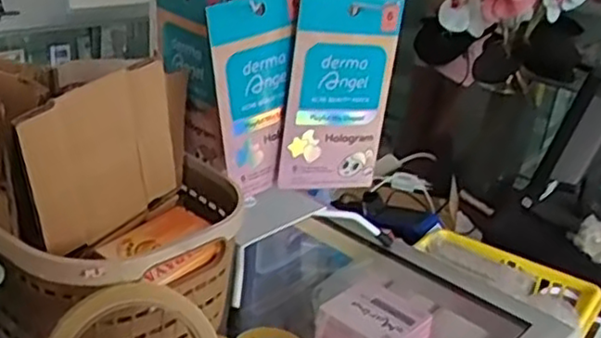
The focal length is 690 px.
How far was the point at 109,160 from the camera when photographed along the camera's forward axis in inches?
16.13

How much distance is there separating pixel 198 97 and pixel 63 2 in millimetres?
1561

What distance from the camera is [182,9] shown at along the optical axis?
0.47 metres

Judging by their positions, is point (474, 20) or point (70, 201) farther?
point (474, 20)

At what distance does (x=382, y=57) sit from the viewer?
49.2cm

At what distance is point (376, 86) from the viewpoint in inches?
19.60

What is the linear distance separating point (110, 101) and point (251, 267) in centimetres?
40.4

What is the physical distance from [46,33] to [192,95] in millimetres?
1548

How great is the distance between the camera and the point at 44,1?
181.5 centimetres

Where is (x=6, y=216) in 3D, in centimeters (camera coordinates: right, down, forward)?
(-16.6, 2.7, 38.6)

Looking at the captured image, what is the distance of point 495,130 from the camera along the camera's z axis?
130.2cm

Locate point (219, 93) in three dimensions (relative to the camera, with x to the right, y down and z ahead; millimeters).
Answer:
(-54, -50, 459)

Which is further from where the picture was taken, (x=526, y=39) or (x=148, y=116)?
(x=526, y=39)

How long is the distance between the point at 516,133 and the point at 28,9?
1277 mm

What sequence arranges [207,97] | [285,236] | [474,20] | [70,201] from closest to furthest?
[70,201]
[207,97]
[285,236]
[474,20]

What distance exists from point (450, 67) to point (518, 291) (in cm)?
153.6

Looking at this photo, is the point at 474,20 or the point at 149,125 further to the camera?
the point at 474,20

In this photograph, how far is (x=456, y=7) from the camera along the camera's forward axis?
120.7 cm

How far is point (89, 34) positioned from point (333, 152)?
67.12 inches

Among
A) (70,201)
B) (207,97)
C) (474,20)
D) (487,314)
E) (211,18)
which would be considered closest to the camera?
(70,201)

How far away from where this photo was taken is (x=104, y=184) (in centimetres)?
41.2

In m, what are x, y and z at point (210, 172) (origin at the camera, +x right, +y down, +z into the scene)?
(-0.065, 0.002, 0.497)

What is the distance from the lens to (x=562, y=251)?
1.06m
